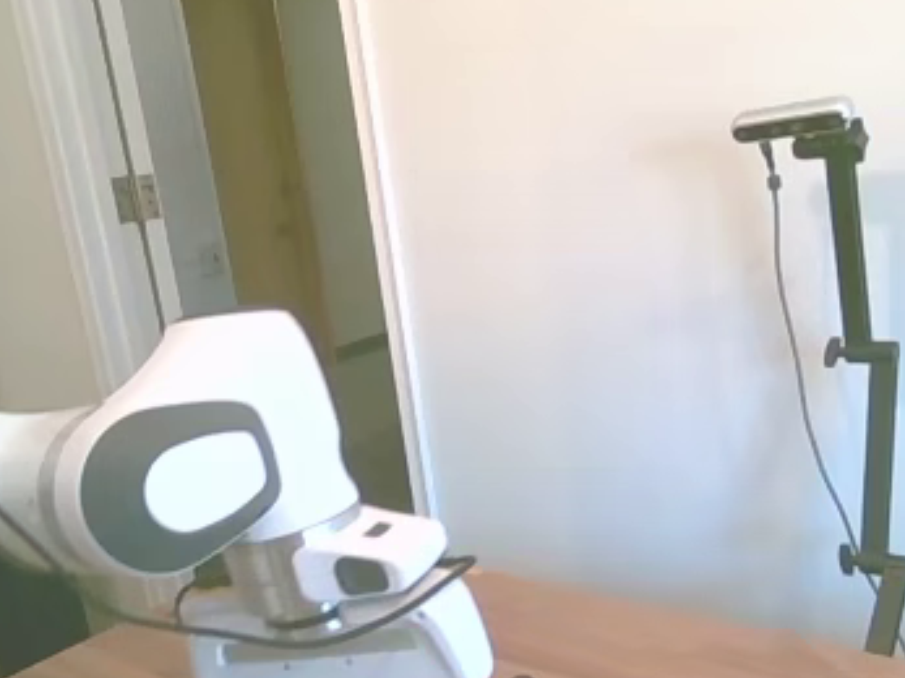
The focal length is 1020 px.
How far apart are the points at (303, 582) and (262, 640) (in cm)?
7.9
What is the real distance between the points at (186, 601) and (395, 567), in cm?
17.8
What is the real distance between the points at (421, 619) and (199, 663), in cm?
17.1
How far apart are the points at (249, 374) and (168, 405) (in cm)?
5.3
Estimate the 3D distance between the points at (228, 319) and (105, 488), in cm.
12.1
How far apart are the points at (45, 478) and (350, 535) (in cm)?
17.0
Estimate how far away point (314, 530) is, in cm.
58.7
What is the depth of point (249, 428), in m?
0.544
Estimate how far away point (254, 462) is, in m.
0.546
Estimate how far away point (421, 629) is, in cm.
59.0
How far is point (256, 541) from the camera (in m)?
0.589
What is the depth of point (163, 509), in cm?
50.9
